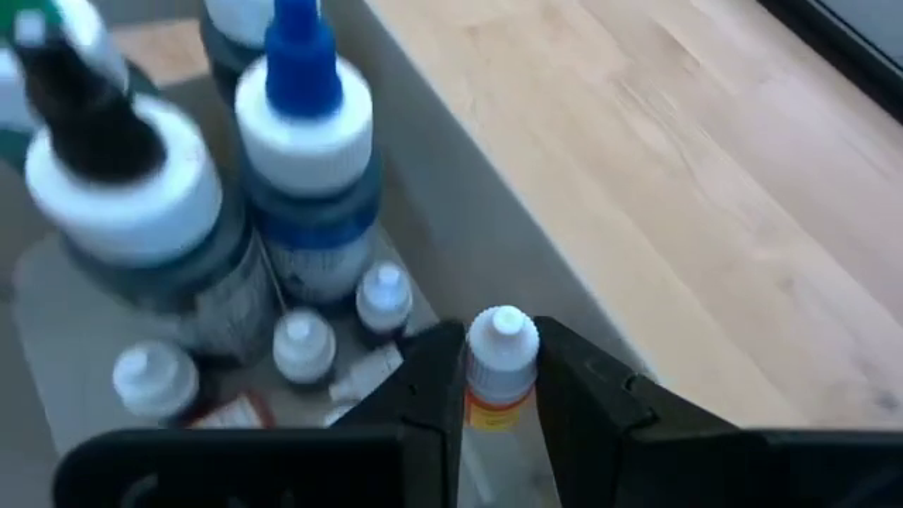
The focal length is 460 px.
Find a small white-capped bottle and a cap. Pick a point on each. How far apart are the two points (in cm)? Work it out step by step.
Small white-capped bottle: at (384, 298), depth: about 15.3 cm
Cap: at (155, 371), depth: about 12.6 cm
Offset in the image plane: about 6.2 cm
Depth offset = 15.3 - 12.6 = 2.7 cm
Distance = sqrt(offset in the image plane^2 + depth offset^2) = sqrt(6.2^2 + 2.7^2) = 6.8 cm
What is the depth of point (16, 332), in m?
0.15
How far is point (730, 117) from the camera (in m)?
0.28
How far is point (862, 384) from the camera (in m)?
0.21
